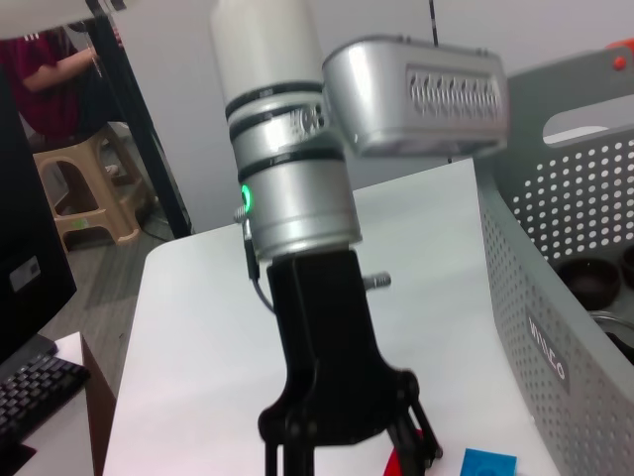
Which of the point at (427, 282) or the point at (317, 248) is the shorter distance from the camera?

Looks like the point at (317, 248).

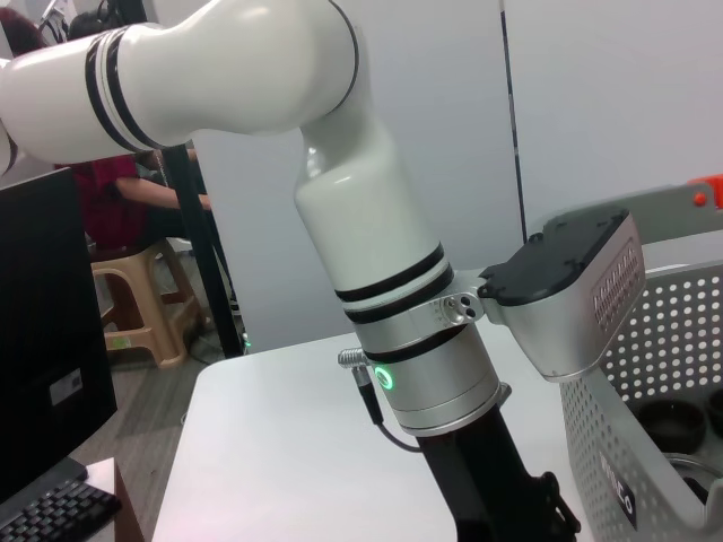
Which of the point at (642, 141) or the point at (75, 85) is the shorter distance from the camera?

Looks like the point at (75, 85).

